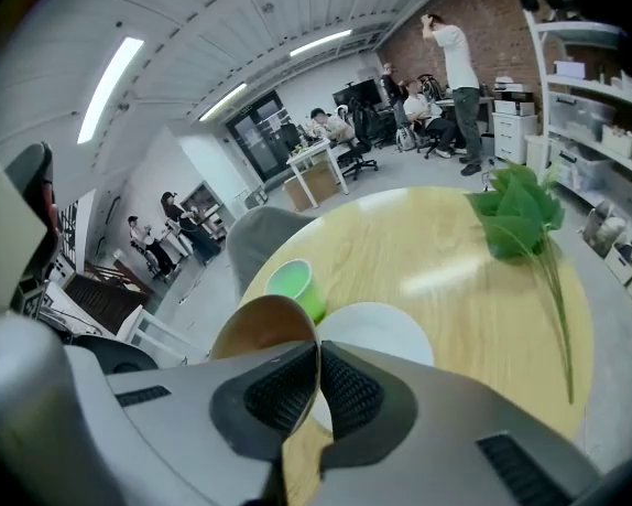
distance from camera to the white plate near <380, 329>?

~19 cm

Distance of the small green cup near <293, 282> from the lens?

~25 cm

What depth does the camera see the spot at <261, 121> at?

~404 cm

